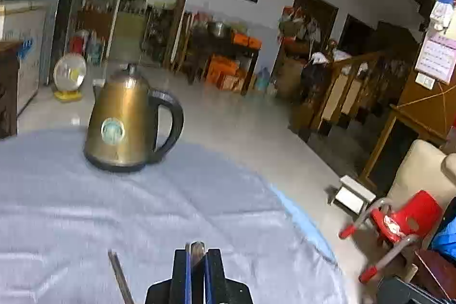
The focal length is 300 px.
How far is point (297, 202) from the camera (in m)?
2.040
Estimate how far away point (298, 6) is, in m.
4.417
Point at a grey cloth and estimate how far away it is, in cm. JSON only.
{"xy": [6, 263], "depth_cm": 37.8}
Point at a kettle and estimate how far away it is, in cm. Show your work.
Pixel: (121, 135)
Edge pixels: (127, 170), (143, 76)
Size in the image = sqrt((143 - 127)^2 + (170 - 76)^2) = 95 px
Actual size ≈ 21.2 cm
Depth = focal length * actual size / size in the image = 300 * 21.2 / 95 = 66.9 cm
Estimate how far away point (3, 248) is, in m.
0.396
